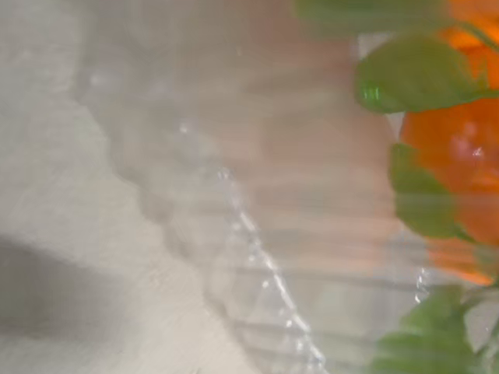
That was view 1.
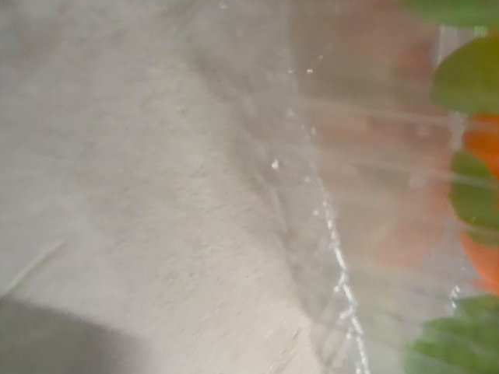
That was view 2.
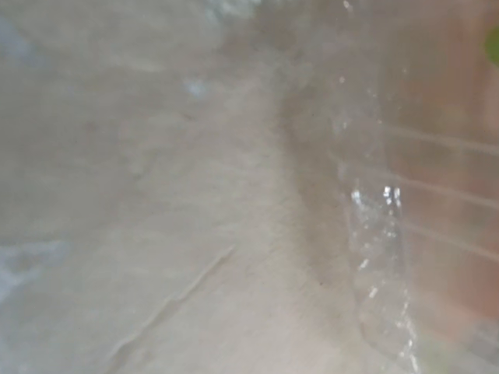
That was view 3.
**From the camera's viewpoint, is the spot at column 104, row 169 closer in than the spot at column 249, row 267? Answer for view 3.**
yes

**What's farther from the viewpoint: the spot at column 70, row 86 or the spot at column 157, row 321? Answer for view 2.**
the spot at column 157, row 321

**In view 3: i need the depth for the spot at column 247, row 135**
approximately 79 millimetres

